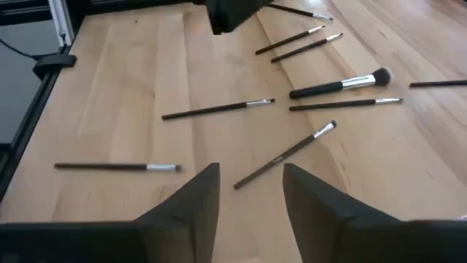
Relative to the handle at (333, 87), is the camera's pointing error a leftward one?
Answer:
yes
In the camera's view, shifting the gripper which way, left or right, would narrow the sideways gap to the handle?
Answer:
right
